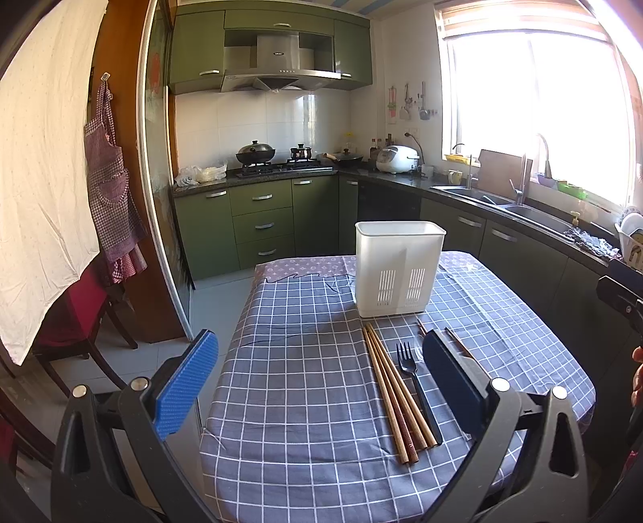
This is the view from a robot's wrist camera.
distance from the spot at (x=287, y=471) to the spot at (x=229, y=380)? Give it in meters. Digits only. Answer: 0.158
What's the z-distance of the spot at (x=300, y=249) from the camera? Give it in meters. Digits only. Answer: 2.063
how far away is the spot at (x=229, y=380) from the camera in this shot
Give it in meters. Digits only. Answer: 0.307
